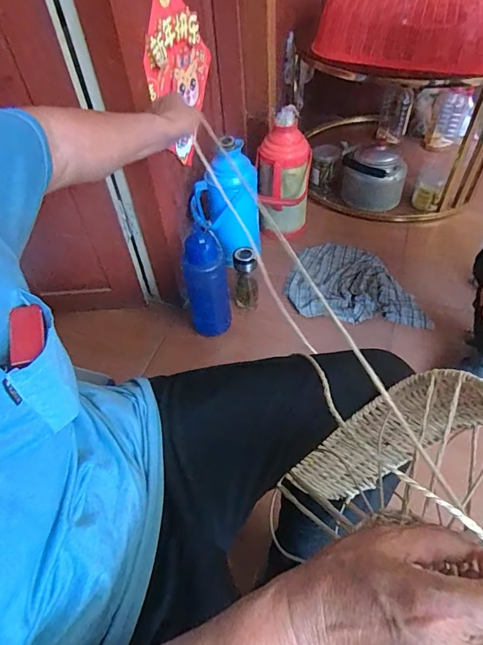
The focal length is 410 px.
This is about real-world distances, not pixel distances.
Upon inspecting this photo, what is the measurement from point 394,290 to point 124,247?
2.478ft

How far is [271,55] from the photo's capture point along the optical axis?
1233mm

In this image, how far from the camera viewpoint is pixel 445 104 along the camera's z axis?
5.088 feet

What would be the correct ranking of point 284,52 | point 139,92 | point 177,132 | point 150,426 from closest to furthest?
point 150,426 < point 177,132 < point 139,92 < point 284,52

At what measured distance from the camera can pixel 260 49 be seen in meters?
1.19

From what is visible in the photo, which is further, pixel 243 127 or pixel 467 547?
pixel 243 127

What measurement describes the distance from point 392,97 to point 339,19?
0.50m

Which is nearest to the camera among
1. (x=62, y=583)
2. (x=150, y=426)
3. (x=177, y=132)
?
(x=62, y=583)

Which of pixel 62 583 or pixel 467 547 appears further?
pixel 62 583

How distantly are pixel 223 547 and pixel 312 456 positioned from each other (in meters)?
0.14

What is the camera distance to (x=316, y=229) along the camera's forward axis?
1.41 m

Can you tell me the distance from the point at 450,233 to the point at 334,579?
1308 mm

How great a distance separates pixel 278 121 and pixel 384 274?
52.7 centimetres

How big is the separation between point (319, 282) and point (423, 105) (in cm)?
96.8

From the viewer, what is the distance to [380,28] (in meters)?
1.15

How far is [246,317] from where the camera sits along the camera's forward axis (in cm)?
115.2

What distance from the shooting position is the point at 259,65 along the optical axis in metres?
1.22

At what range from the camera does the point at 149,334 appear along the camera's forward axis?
3.661 feet

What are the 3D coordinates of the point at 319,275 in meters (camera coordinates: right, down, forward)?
(0.237, -0.142, 1.231)

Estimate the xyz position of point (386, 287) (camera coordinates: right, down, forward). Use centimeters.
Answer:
(41.7, -10.1, 117.4)

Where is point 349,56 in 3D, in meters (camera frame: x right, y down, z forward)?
(0.331, -0.812, 1.241)

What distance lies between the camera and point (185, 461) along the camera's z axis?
44.5 centimetres

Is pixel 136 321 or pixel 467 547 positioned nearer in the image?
pixel 467 547
